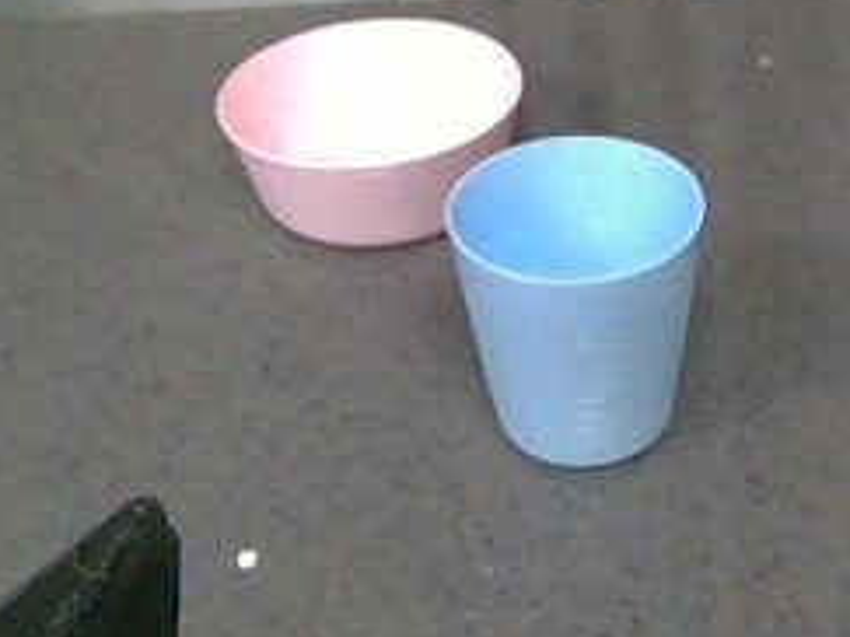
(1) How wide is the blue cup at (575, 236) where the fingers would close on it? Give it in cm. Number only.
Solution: 6.5
